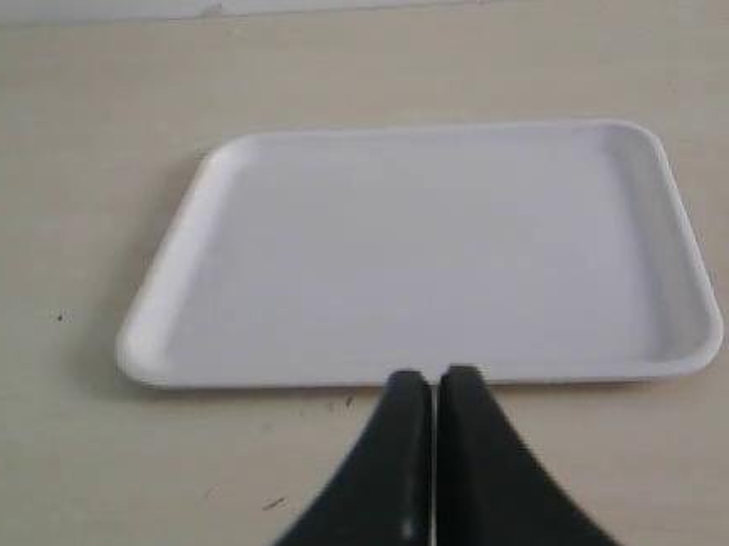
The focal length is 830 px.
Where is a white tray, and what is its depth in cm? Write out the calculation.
Position in the image: (521, 251)
Endpoints: (154, 264), (696, 247)
Size in the image = sqrt((696 - 154)^2 + (264 - 247)^2) = 542 px
True size ≈ 26.1 cm
Depth = focal length * true size / size in the image = 830 * 26.1 / 542 = 40.0 cm
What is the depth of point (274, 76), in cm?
57.8
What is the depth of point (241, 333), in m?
0.377
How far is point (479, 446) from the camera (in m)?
0.092
